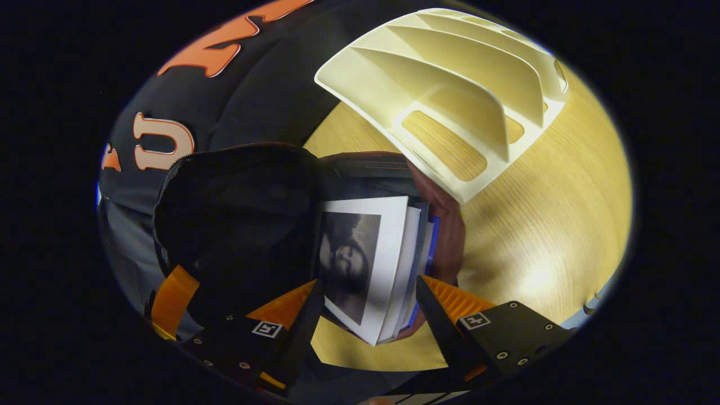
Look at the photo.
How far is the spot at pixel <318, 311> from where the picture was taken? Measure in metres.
Roughly 0.117 m

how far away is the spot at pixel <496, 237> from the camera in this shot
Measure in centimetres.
Roughly 17.0 cm

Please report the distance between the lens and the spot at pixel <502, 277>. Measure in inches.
Roughly 5.9 in

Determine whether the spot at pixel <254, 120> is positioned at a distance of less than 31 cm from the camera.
No

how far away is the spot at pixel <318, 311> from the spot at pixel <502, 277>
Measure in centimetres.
Roughly 20.7 cm

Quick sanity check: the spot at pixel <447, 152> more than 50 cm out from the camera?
No

